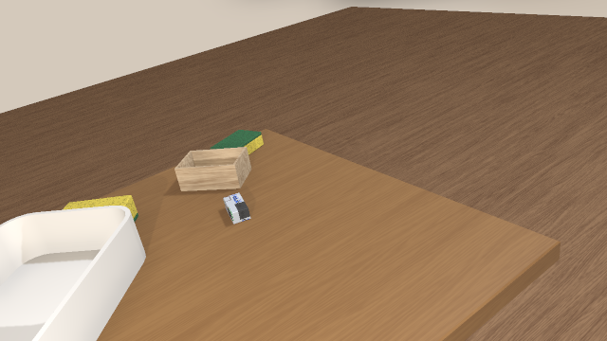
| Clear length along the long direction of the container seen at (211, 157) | 10 cm |
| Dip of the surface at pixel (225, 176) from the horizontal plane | 90° |
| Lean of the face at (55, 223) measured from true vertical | 0° |
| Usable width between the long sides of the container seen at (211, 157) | 6 cm |
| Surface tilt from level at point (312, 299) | 0° |
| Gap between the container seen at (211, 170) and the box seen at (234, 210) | 5 cm |
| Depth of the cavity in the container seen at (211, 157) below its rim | 4 cm |
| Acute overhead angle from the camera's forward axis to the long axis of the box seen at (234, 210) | 16° |
